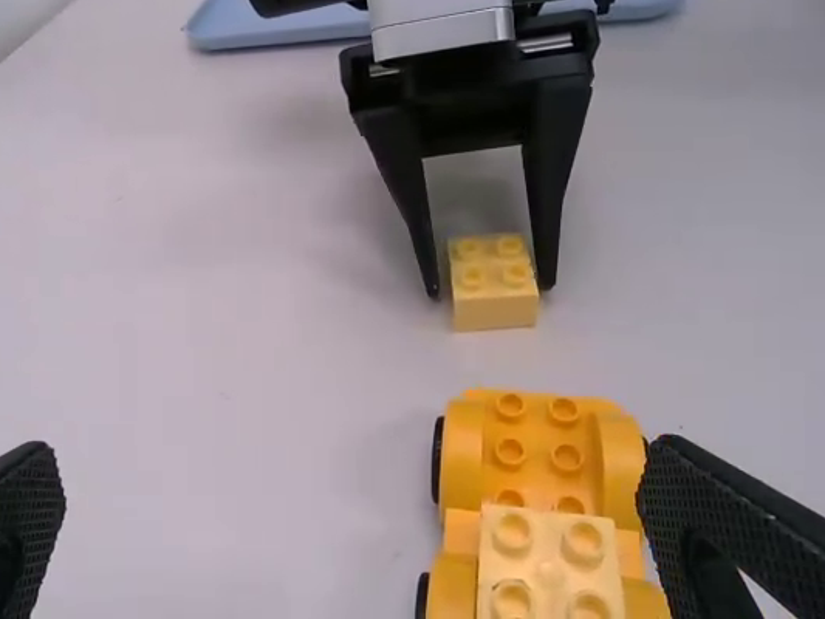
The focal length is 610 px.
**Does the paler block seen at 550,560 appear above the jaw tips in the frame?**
No.

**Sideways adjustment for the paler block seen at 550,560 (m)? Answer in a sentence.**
It's 0.046m right.

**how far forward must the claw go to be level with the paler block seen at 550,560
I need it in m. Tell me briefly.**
0.024m.

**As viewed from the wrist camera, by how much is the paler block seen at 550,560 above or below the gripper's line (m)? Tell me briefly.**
Roughly 0.053m down.

